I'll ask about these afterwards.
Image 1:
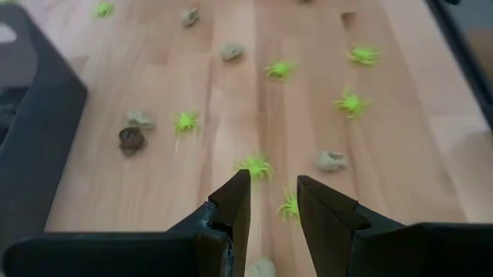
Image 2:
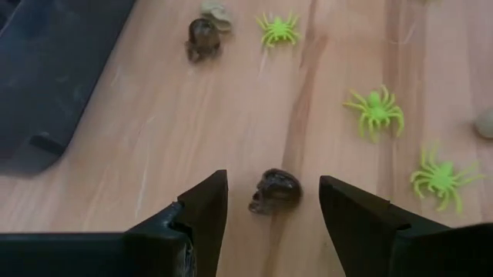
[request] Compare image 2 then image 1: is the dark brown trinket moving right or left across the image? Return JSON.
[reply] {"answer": "left"}
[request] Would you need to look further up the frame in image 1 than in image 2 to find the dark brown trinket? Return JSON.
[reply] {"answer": "yes"}
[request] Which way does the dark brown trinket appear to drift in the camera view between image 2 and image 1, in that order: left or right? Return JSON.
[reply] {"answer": "left"}
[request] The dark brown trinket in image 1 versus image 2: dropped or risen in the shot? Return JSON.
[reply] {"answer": "risen"}
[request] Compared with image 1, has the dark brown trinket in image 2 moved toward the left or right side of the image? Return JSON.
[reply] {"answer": "right"}
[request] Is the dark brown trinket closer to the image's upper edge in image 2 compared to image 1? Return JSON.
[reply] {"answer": "no"}
